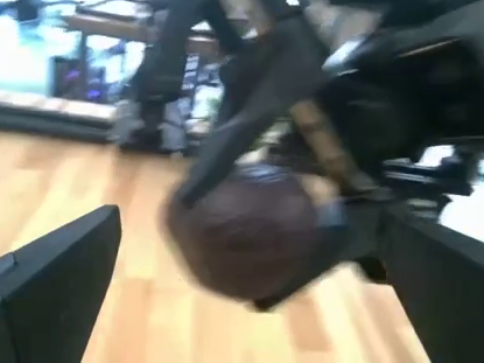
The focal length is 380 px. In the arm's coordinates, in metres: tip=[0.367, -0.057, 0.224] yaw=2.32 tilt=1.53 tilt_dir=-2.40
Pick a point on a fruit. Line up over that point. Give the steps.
Fruit: pixel (246, 234)
Going straight down, the gripper lands: below the picture
Offset right in the picture: about 0.003 m
Offset up in the picture: about 0.021 m
Picture right, in the arm's axes = (cos(yaw), sin(yaw)) = (cos(2.32), sin(2.32)) = (-0.681, 0.732)
Picture up, in the arm's axes = (-sin(yaw), cos(yaw)) = (-0.732, -0.681)
Move = offset right * picture right + offset up * picture up = 0.003 * (-0.681, 0.732) + 0.021 * (-0.732, -0.681) = (-0.017, -0.012) m
Goal = tip + move = (0.367, -0.057) + (-0.017, -0.012) = (0.350, -0.069) m
Distance to move = sqrt((-0.017)^2 + (-0.012)^2) = 0.021 m
Lined up before moving (within 0.02 m)? 0.021 >= 0.02, so no
